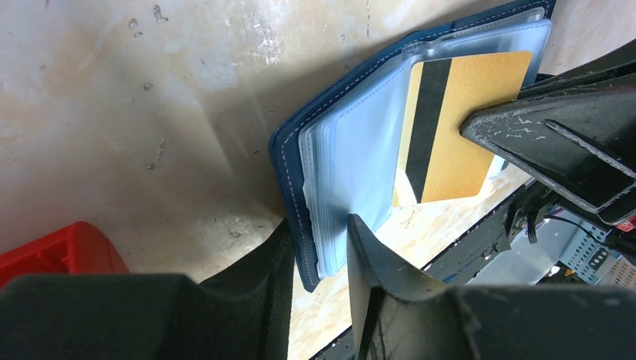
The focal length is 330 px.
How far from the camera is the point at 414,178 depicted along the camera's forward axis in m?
0.173

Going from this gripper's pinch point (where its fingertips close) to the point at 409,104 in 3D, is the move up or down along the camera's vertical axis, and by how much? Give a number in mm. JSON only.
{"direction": "up", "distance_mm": 53}

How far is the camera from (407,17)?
12.9 centimetres

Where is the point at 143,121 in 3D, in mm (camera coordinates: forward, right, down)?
(94, -53, -17)

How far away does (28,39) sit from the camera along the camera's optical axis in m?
0.072

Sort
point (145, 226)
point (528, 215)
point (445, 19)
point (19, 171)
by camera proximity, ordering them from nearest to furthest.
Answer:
point (19, 171) < point (145, 226) < point (445, 19) < point (528, 215)

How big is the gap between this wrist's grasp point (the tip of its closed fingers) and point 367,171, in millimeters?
31

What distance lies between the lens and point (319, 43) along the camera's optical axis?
113 millimetres

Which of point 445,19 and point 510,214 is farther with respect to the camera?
point 510,214

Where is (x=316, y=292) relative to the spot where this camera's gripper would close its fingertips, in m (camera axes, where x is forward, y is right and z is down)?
(0.061, -0.005, 0.054)

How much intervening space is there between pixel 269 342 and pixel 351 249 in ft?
0.174

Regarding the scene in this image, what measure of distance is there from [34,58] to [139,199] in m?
0.048

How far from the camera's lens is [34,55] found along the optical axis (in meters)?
0.073

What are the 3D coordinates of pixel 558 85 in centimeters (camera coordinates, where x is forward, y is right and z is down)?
(14.5, 10.6, -4.3)

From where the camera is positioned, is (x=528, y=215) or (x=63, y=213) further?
(x=528, y=215)

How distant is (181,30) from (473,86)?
11.9cm

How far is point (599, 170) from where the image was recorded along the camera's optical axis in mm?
157

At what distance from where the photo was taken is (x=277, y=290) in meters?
0.081

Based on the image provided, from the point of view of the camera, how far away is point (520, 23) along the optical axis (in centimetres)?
13.9

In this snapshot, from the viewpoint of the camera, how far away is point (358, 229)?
4.87 inches

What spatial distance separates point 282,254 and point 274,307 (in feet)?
0.076

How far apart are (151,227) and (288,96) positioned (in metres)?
0.068

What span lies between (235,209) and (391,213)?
0.364ft

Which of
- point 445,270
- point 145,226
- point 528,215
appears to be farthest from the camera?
point 528,215

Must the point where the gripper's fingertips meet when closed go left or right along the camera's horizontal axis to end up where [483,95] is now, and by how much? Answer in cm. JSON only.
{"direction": "right", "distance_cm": 7.3}

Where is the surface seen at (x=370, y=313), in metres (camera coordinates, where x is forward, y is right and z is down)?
(0.074, 0.011, 0.030)

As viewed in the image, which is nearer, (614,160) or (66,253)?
(66,253)
